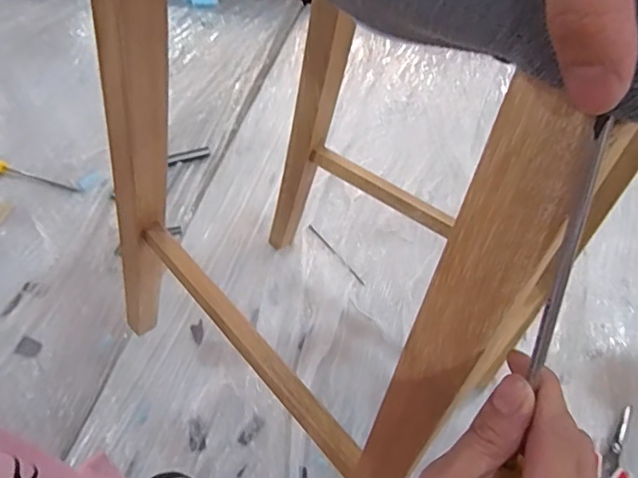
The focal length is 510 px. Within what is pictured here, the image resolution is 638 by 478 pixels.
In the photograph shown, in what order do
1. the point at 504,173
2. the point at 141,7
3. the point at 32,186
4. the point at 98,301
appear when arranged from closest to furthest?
the point at 504,173 < the point at 141,7 < the point at 98,301 < the point at 32,186

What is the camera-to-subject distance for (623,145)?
6.67 inches

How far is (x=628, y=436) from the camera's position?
72.9 cm

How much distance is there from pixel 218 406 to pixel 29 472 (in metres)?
0.516

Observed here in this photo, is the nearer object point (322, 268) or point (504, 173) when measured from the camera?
point (504, 173)

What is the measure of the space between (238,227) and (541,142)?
2.681ft

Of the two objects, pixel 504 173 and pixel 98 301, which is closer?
pixel 504 173

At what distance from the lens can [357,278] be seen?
0.889 m

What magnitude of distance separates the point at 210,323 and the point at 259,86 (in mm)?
563

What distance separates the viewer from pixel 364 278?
908 millimetres

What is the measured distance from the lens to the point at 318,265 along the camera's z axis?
0.917 m

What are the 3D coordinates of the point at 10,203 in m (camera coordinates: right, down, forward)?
(-0.604, -0.071, 1.061)

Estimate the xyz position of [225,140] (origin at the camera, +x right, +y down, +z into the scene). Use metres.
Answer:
(-0.192, -0.205, 1.079)

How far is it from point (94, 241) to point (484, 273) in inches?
34.76

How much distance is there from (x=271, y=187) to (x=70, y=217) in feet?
1.243

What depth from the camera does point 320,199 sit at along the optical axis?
99.6 centimetres

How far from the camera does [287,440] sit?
0.769 metres

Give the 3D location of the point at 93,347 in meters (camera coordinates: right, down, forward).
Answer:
(-0.370, 0.179, 0.877)

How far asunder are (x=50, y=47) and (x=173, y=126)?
1.410 feet

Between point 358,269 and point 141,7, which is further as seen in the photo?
point 358,269

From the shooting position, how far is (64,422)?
0.821 metres

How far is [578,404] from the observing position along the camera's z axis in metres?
0.751

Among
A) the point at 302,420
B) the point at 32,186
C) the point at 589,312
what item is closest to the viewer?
the point at 302,420
